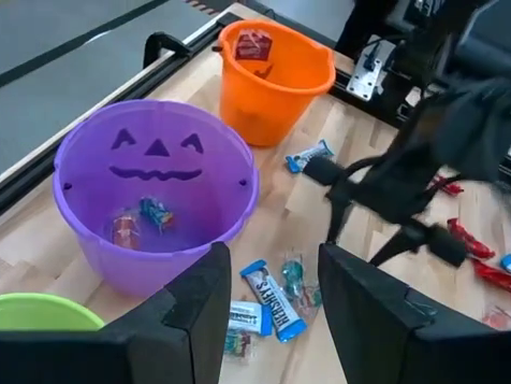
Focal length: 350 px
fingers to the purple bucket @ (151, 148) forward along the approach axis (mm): 289
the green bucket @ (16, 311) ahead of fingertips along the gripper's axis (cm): 9.6
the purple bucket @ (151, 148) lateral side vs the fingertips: left
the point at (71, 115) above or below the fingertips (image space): above
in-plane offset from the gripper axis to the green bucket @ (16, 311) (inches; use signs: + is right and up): -6.5, -3.8
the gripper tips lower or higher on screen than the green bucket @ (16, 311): higher
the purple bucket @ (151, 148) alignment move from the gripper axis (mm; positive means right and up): -115, -27
